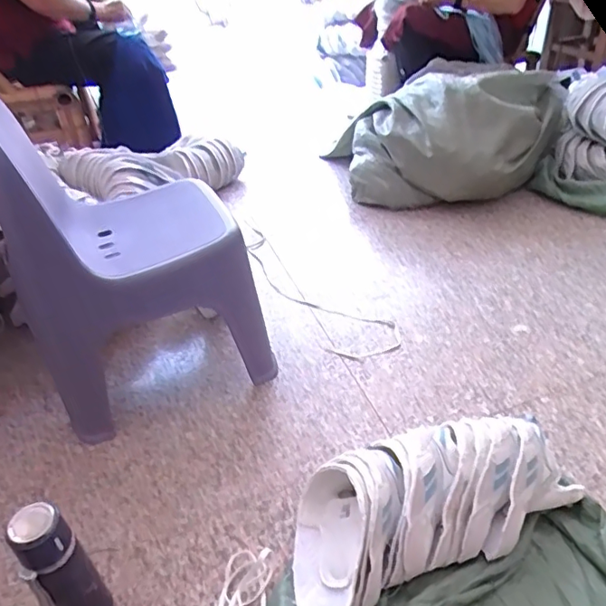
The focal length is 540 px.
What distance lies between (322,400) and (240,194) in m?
0.957

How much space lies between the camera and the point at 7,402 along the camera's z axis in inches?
41.76

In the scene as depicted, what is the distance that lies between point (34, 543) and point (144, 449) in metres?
0.371

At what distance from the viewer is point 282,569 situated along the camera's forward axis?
2.627 ft

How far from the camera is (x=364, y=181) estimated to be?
1701mm

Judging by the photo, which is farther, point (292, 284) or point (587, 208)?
point (587, 208)

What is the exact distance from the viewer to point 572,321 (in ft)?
3.994

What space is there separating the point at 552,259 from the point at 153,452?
1.108 metres

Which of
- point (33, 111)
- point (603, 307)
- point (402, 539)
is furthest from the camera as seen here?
point (33, 111)

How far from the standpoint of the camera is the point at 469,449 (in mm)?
792

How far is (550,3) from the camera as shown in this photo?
88.09 inches

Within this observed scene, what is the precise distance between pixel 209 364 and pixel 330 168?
1.101 m

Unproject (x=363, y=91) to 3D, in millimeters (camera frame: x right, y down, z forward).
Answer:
(272, -956, 2433)

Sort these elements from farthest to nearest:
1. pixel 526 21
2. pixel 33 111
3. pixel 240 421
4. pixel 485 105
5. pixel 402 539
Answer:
pixel 526 21, pixel 485 105, pixel 33 111, pixel 240 421, pixel 402 539

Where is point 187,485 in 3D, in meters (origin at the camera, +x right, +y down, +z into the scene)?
(-0.198, 0.313, 0.923)

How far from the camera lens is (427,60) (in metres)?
2.084

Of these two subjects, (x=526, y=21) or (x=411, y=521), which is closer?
(x=411, y=521)

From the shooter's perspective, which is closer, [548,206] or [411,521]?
[411,521]

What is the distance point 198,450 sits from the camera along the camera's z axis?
96.2 cm

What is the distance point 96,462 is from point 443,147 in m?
1.251

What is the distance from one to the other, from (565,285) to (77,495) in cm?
117.1

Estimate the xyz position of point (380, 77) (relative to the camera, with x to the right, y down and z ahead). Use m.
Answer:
(0.329, -0.959, 2.285)

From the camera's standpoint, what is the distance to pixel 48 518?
626 mm
